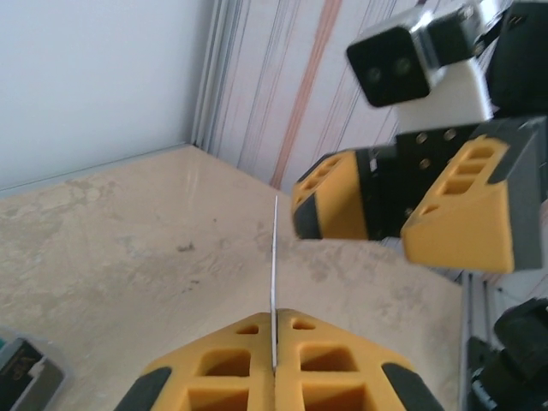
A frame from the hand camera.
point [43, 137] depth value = 631 mm
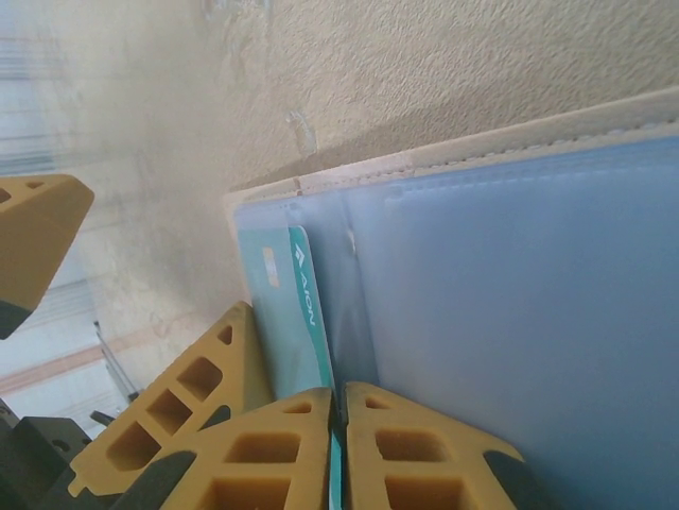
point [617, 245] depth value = 57 mm
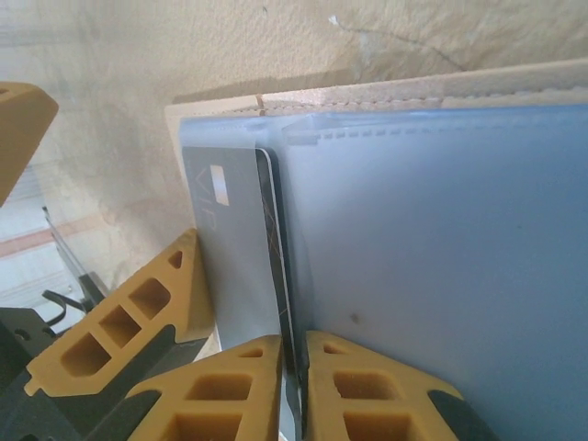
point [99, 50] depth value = 165 mm
